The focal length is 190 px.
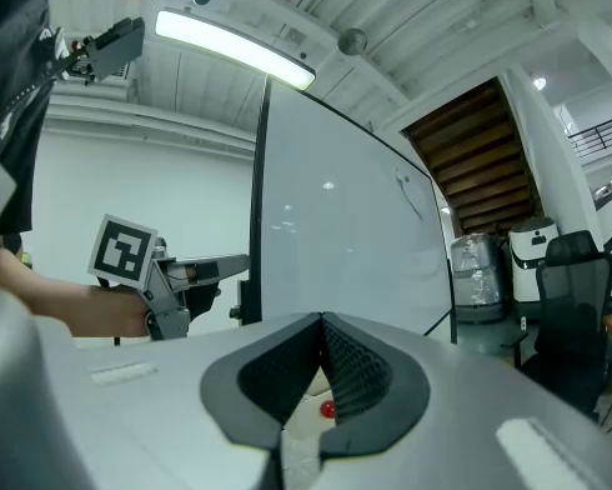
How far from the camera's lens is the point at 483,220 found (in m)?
2.139

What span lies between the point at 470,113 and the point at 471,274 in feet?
6.135

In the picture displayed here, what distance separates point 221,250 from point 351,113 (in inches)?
83.93

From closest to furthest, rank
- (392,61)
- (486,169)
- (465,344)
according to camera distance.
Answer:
(392,61), (465,344), (486,169)

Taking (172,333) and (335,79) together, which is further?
(335,79)

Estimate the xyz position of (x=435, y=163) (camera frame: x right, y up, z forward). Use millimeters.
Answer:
(1701, 1051, 2006)

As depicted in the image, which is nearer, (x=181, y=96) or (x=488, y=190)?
(x=181, y=96)

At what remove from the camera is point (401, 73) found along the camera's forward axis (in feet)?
3.988

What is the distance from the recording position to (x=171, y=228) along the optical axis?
1714 millimetres

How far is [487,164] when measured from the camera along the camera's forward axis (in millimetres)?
1647

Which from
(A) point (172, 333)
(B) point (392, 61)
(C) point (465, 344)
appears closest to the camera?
(A) point (172, 333)

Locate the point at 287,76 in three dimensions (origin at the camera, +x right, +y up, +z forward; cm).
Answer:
(-15.7, 122.0, 106.9)

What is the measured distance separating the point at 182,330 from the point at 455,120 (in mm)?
2737

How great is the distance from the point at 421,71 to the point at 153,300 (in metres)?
2.308

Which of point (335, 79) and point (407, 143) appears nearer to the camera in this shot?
point (335, 79)

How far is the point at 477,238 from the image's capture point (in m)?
1.687

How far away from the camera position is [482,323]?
154.9 cm

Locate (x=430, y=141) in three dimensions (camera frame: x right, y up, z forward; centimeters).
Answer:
(154.6, 126.2, 184.5)

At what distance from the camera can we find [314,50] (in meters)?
1.086

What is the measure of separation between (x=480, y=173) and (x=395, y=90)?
1.695 meters

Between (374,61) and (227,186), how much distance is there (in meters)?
2.012

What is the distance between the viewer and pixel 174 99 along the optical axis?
4.757 ft

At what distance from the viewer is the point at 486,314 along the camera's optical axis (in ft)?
4.993
